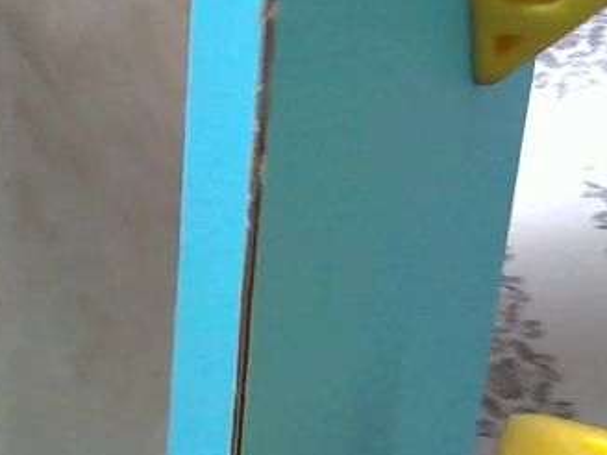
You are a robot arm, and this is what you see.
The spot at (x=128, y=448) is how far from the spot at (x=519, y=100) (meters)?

Roughly 0.191 meters.

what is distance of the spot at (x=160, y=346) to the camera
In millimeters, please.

319 millimeters or so.

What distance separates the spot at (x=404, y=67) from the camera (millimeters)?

Roughly 109 millimeters from the viewpoint.

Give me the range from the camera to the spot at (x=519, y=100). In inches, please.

I'd say 7.4 inches.

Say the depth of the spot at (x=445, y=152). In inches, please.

Roughly 5.5 inches from the viewpoint.

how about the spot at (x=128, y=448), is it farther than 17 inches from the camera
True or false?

False.

